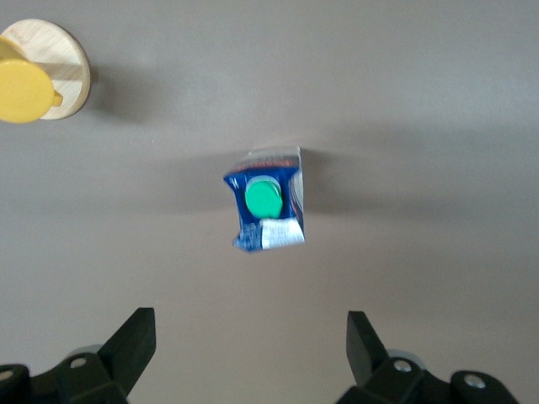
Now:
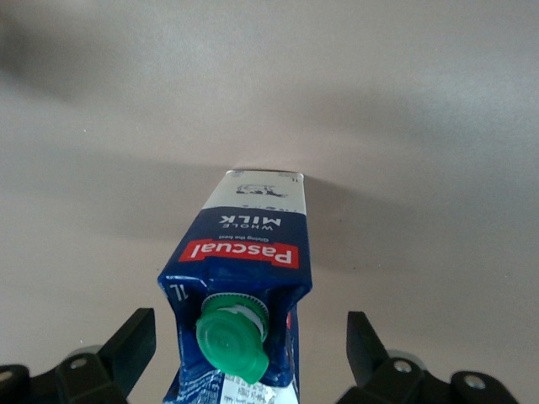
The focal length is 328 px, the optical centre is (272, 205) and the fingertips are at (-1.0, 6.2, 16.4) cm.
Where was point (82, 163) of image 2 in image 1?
[151, 164]
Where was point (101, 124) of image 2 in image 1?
[163, 135]
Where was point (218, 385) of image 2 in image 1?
[260, 232]
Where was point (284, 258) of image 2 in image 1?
[283, 165]
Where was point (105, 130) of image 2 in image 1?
[165, 139]
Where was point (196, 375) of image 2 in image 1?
[248, 226]
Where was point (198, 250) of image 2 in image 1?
[240, 168]
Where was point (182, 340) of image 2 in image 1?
[238, 207]
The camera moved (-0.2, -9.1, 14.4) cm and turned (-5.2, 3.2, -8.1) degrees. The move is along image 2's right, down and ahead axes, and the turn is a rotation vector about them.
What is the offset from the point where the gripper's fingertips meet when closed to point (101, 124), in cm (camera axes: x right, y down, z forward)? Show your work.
Same point in image 1: (163, 135)
Lens distortion: small
Corrected for the turn = (163, 135) rotated by (5.2, -3.2, 8.1) degrees = (153, 85)
Shift in x = 153 - 101 = 52 px
Pixels from centre = 153 - 272 = -119 px
Depth = (focal length * move right - pixels from centre * move ahead) / shift = (328 * (-0.2) - (-119) * 14.4) / 52 = (-65.6 - (-1713.6)) / 52 = 1648 / 52 = 31.7 cm
Right of the camera ~ -16.7 cm
Down from the camera ~ -7.8 cm
From the fingertips = (right, down, depth) - fingertips = (-16.7, -7.8, 31.7) - (-1.0, 6.2, 16.4) = (-15.7, -14.0, 15.3) cm
Between the fingers? no
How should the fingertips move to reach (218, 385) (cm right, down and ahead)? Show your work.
Same point in image 1: (260, 232)
Lens distortion: small
Corrected for the turn = (260, 232) rotated by (5.2, -3.2, 8.1) degrees = (240, 199)
Shift in y = 199 - 385 = -186 px
Pixels from centre = 199 - 205 = -6 px
Depth = (focal length * move down - pixels from centre * move ahead) / shift = (328 * (-9.1) - (-6) * 14.4) / (-186) = (-2984.8 - (-86.4)) / (-186) = -2898.4 / (-186) = 15.6 cm
Right of the camera = (x - centre x) * depth / focal length = (218 - 272) * 15.6 / 328 = -2.6 cm
Down from the camera = (y - centre y) * depth / focal length = (385 - 205) * 15.6 / 328 = 8.6 cm
From the fingertips = (right, down, depth) - fingertips = (-2.6, 8.6, 15.6) - (-1.0, 6.2, 16.4) = (-1.6, 2.4, -0.8) cm
Between the fingers? no
